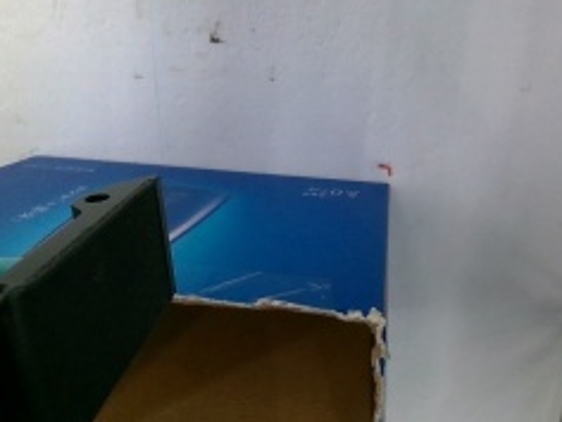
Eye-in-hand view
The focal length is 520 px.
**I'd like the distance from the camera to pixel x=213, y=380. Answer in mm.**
305 mm.

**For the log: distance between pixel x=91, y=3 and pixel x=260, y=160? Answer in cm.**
14.4 cm.

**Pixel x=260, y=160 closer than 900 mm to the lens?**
Yes.

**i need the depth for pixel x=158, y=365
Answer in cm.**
31.9 cm.

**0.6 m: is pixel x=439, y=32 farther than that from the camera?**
No.

